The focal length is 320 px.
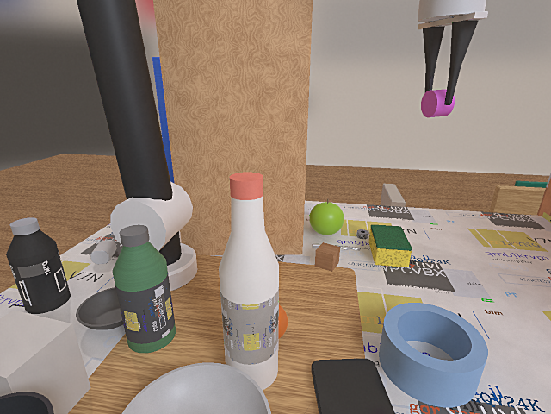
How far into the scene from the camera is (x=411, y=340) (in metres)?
0.413

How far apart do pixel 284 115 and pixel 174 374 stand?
1.287ft

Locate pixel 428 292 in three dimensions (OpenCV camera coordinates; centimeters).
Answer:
(24.2, 13.6, 50.6)

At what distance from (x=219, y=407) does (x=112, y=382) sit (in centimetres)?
12.9

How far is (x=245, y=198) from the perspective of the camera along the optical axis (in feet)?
0.909

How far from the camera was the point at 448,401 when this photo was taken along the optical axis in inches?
12.82

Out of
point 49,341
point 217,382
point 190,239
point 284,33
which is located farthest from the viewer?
point 190,239

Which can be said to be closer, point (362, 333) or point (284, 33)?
point (362, 333)

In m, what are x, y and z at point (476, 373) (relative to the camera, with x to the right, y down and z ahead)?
(0.200, 0.165, 0.317)

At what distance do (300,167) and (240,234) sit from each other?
28.8cm

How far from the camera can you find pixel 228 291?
0.990ft

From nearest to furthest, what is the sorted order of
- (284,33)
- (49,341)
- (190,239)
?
(49,341) < (284,33) < (190,239)

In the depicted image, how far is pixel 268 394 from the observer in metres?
0.340

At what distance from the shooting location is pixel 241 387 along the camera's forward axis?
324 millimetres

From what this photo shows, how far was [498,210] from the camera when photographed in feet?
4.640

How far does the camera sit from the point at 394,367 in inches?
13.71

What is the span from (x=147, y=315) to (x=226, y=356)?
107mm

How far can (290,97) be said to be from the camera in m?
0.510

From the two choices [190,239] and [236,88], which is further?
[190,239]

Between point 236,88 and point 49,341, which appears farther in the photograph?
point 236,88

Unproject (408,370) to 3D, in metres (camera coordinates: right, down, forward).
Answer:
(0.139, 0.170, 0.333)

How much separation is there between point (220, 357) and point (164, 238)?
0.183 m

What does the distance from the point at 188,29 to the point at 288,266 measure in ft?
1.351
